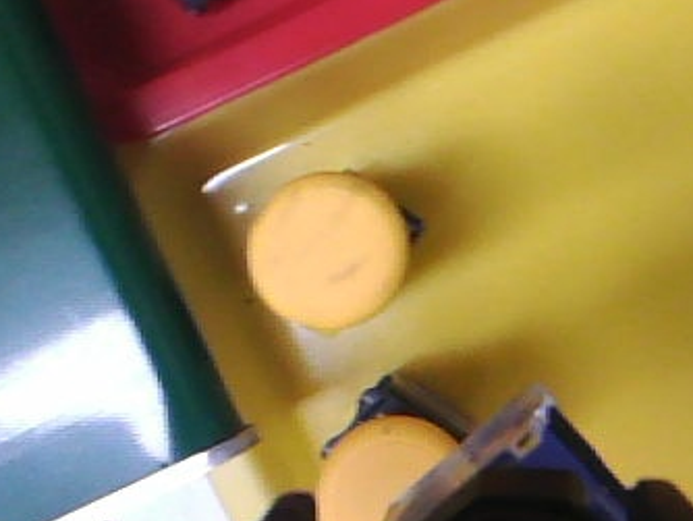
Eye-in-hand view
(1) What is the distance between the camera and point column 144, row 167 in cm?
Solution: 29.3 cm
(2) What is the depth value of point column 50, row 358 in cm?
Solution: 26.5 cm
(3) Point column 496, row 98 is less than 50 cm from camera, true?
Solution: yep
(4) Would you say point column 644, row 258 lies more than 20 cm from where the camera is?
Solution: yep
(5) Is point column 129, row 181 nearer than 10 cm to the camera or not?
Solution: nope
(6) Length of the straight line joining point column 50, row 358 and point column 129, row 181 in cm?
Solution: 5.1 cm
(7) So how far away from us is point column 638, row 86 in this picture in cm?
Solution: 31.5 cm
